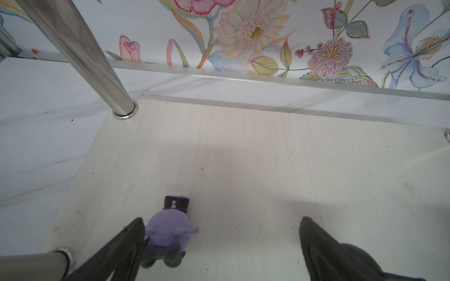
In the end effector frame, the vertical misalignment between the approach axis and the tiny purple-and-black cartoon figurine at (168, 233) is two centimetres down.
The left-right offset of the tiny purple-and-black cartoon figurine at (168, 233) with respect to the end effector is four centimetres left.
